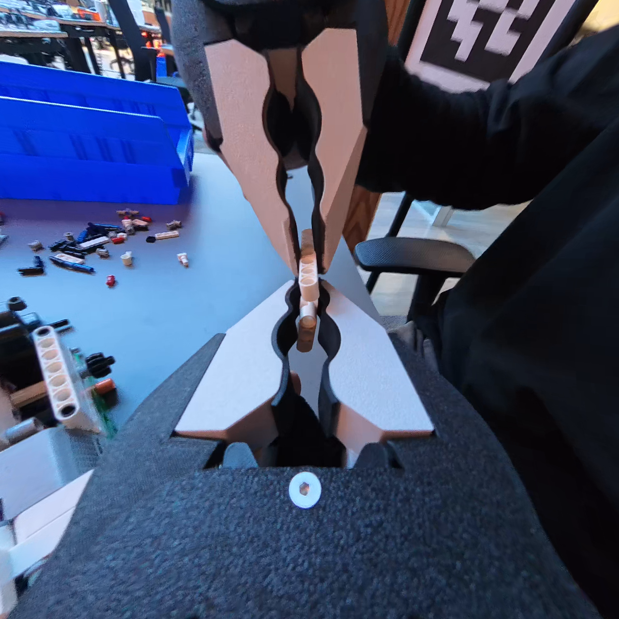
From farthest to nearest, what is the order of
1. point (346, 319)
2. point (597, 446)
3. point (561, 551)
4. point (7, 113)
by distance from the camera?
point (7, 113)
point (561, 551)
point (597, 446)
point (346, 319)

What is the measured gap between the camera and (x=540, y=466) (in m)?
0.21

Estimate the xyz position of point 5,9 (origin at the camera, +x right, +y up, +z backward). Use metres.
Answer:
(-2.430, 2.396, -2.074)

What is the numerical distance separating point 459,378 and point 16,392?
0.35 meters

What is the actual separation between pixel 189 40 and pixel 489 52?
53.1 cm

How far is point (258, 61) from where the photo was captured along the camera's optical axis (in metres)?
0.11

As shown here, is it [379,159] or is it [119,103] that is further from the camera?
[119,103]

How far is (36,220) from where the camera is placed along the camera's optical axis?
11.25 inches

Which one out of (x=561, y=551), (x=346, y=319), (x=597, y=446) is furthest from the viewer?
(x=561, y=551)

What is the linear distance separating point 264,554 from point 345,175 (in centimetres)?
12.2

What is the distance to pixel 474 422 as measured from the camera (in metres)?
0.07

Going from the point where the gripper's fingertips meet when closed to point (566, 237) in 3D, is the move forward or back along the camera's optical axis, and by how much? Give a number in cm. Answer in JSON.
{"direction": "forward", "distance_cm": 9.1}

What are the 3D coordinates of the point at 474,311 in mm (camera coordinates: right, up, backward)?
(197, -2, -310)

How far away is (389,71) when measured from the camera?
0.21 metres

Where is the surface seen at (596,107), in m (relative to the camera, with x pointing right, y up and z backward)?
(0.267, 0.188, -0.241)

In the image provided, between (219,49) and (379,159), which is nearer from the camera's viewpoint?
(219,49)

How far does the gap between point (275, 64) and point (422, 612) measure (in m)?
0.19

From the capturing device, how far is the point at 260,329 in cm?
9.7

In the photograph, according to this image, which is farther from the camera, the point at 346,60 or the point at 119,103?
the point at 119,103

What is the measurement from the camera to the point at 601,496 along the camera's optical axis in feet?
0.62

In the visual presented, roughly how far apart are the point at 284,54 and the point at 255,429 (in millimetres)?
163

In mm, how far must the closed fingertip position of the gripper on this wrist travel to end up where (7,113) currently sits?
353

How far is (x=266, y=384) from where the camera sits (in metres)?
0.08

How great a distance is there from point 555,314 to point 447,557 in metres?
0.26

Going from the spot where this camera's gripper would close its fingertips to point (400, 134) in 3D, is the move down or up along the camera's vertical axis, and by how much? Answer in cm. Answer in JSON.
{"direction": "up", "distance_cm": 16.0}

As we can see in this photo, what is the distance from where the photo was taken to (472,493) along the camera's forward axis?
0.173 feet

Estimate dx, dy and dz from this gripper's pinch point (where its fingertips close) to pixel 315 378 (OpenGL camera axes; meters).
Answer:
(0.005, -0.069, -0.050)
